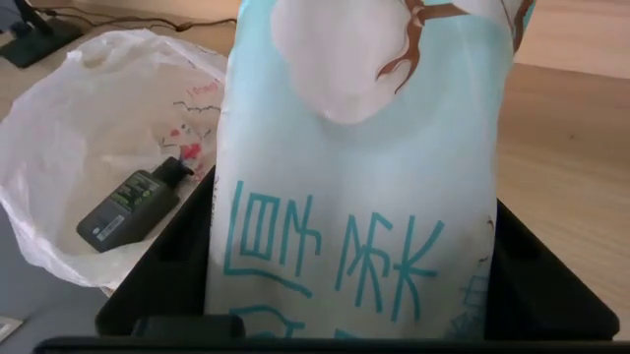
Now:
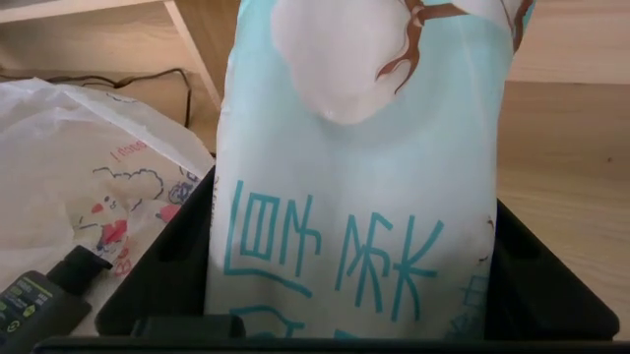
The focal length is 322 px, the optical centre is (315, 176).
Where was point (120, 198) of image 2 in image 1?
[193, 126]
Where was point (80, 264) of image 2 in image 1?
[172, 169]
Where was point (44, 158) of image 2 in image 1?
[143, 90]
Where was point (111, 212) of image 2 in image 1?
[187, 137]
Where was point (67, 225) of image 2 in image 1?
[154, 143]
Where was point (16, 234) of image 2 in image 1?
[120, 145]
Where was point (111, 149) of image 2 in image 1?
[189, 88]
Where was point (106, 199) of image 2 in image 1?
[182, 126]
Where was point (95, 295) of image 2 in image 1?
[182, 192]
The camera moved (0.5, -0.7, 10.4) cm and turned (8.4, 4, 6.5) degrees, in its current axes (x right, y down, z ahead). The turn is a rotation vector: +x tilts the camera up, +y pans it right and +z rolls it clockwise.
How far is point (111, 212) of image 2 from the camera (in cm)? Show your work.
Same point in image 1: (187, 137)
Lens distortion: small
Without the rotation = (187, 137) rotated by (-8.4, -4, -6.5) degrees = (160, 200)
Disparity in x = 160 − 111 = 49 px
Pixels from centre = 160 − 315 = -155 px
Depth = (focal length × move right − pixels from centre × move ahead) / disparity = (322 × 0.5 − (-155) × 10.4) / 49 = (161 − (-1612)) / 49 = 1773 / 49 = 36.2 cm
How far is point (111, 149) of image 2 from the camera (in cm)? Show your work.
Same point in image 1: (189, 88)
Lens distortion: small
Without the rotation = (189, 88) rotated by (-8.4, -4, -6.5) degrees = (159, 151)
Disparity in x = 159 − 111 = 48 px
Pixels from centre = 159 − 315 = -156 px
Depth = (focal length × move right − pixels from centre × move ahead) / disparity = (322 × 0.5 − (-156) × 10.4) / 48 = (161 − (-1622.4)) / 48 = 1783.4 / 48 = 37.2 cm
